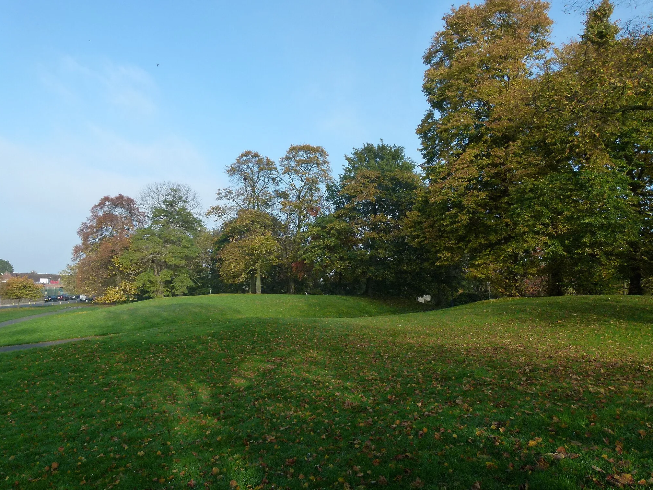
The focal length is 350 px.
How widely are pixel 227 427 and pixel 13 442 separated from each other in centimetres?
407

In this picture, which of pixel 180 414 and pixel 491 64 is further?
pixel 491 64

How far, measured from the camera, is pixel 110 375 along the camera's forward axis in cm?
1057

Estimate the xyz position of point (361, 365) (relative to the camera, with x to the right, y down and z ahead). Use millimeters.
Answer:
(1001, 3464, 9920)

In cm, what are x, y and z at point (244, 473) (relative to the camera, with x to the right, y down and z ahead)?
(-116, 324, 489)

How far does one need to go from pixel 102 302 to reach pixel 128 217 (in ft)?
38.7

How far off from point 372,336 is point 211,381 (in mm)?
6596

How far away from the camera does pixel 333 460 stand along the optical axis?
16.2ft

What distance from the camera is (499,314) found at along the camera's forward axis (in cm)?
1689

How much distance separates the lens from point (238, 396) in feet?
27.7

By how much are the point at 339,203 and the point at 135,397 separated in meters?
31.9

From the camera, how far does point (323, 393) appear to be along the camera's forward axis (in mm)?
8047

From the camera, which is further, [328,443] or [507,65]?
[507,65]

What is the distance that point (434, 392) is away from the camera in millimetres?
7337

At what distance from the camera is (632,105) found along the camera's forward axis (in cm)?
978

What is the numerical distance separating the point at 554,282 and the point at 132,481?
27631 mm

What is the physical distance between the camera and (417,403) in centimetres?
681

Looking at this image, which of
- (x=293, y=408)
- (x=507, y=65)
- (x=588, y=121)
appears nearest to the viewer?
(x=293, y=408)

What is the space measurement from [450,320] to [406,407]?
11056mm

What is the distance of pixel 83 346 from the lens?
14.1 m

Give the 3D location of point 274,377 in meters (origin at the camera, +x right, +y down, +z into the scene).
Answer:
(-1.44, 3.69, 9.62)

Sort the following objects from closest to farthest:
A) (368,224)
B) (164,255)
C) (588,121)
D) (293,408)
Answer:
(293,408) < (588,121) < (368,224) < (164,255)

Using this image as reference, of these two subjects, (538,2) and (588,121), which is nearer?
(588,121)
